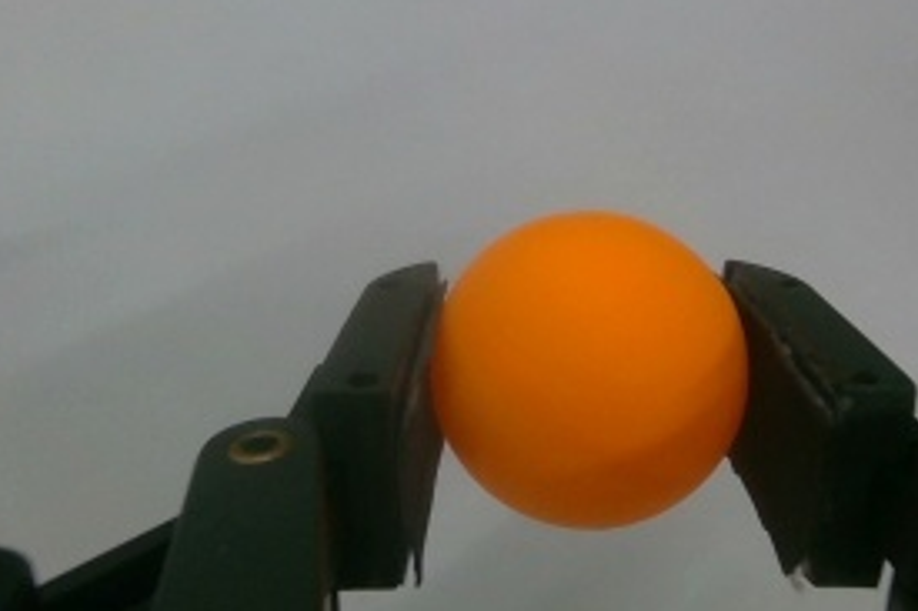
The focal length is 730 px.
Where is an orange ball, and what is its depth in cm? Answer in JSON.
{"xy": [592, 342], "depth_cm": 6.8}
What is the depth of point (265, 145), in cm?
23.0
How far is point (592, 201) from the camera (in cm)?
24.3
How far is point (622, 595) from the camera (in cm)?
18.0
